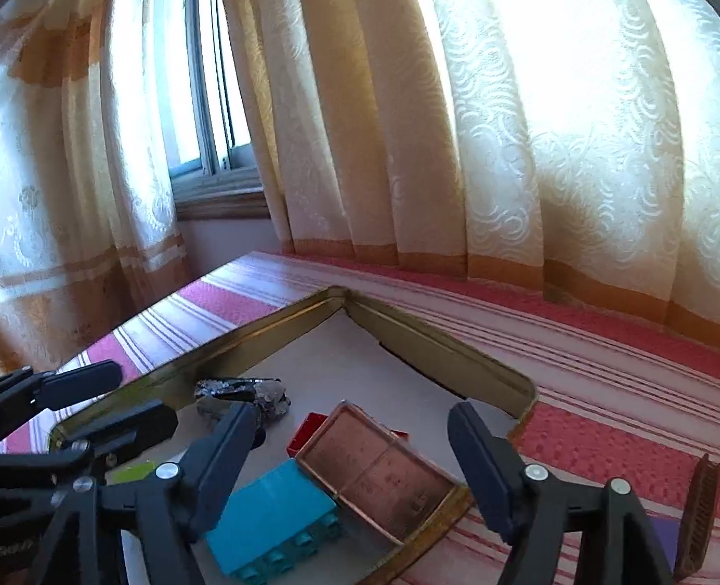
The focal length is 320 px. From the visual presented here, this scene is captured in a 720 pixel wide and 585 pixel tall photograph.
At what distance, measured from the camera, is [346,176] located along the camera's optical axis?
38.6 centimetres

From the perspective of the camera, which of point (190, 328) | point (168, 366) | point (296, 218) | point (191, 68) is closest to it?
point (168, 366)

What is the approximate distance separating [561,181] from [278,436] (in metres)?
0.361

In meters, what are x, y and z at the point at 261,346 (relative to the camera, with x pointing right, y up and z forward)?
(-0.082, -0.044, 0.254)

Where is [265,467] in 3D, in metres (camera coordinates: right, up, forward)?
(-0.059, -0.109, 0.172)

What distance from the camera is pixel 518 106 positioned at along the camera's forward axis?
0.776 feet

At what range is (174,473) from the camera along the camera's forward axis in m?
0.063

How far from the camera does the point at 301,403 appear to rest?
0.719 feet

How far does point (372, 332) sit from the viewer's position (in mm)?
273

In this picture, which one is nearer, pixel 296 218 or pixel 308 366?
pixel 308 366

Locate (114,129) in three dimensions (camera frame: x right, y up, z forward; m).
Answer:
(-0.598, 0.425, 0.538)

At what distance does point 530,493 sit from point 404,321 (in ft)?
0.588

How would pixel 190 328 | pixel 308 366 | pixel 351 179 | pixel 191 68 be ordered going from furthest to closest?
pixel 191 68 > pixel 351 179 > pixel 190 328 > pixel 308 366

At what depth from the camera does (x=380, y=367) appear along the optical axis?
0.245m

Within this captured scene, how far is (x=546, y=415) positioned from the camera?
0.625 feet

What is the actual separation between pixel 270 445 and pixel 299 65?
41.3 cm

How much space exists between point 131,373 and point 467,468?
0.345 m

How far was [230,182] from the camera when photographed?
69.2 cm

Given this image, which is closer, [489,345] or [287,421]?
[287,421]

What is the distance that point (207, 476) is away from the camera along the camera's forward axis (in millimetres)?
66

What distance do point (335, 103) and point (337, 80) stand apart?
0.099 feet

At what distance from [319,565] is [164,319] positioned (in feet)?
1.230

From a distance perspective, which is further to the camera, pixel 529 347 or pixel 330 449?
pixel 529 347
